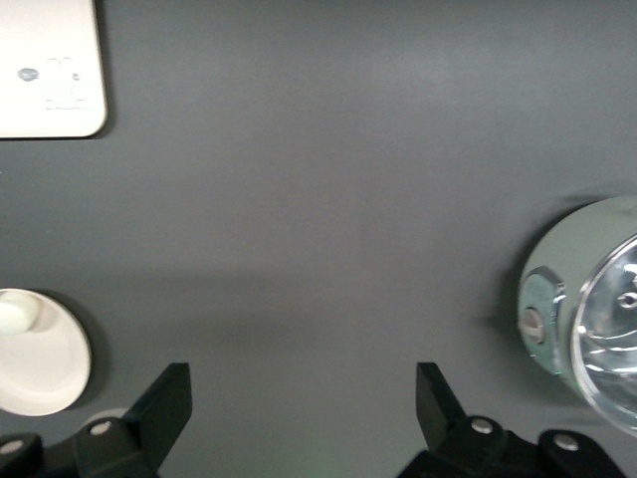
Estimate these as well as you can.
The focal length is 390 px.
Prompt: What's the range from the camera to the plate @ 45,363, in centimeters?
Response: approx. 57.5 centimeters

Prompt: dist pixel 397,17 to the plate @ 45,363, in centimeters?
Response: approx. 68.9 centimeters

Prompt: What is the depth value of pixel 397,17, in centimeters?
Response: approx. 45.3 centimeters

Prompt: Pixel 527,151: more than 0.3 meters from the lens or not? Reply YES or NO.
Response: YES

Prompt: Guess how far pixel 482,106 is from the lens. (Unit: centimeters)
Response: approx. 46.5 centimeters

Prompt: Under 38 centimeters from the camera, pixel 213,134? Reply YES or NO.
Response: NO

